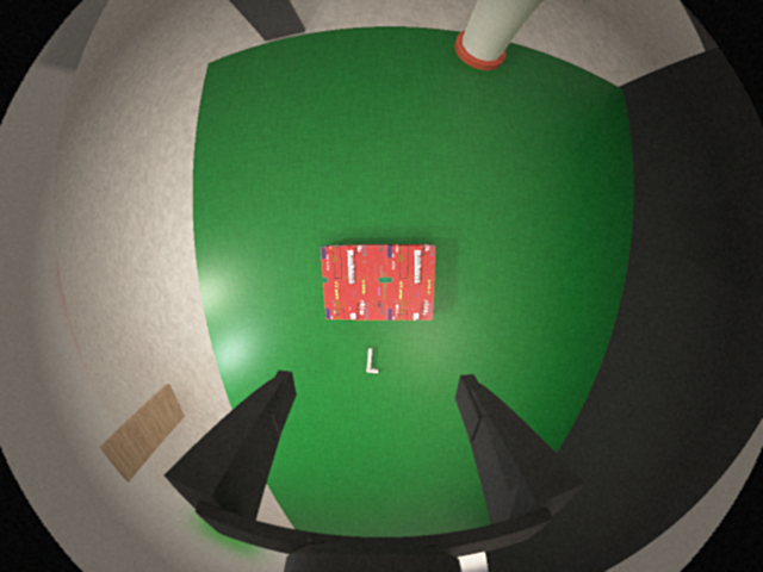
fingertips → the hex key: 32 centimetres
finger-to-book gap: 26 centimetres
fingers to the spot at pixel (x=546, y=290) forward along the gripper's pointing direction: 26 centimetres
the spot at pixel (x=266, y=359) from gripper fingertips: 42 centimetres
